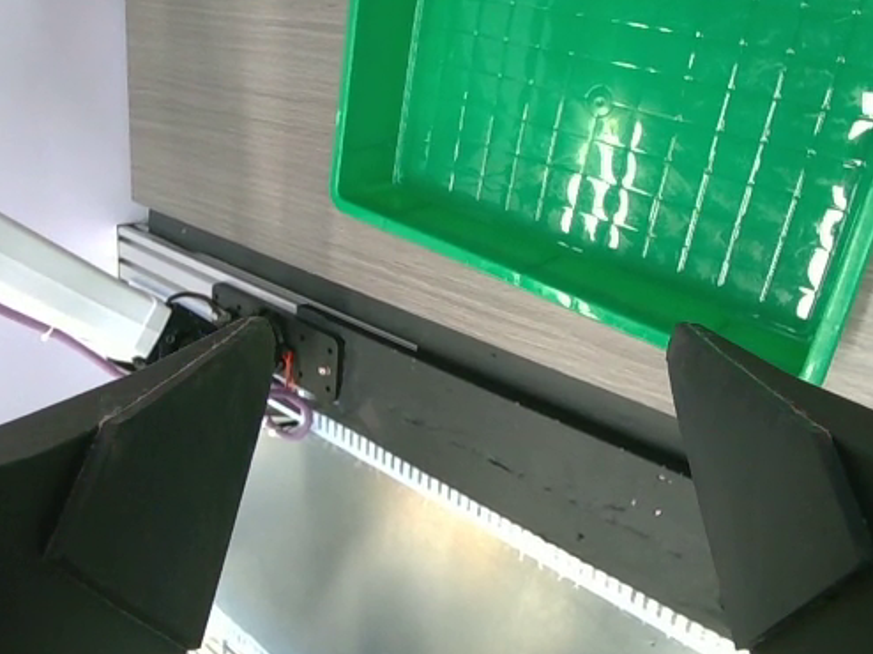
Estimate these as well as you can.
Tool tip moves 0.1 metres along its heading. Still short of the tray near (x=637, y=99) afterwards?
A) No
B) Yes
B
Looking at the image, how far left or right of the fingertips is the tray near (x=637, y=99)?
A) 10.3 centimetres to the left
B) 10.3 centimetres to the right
B
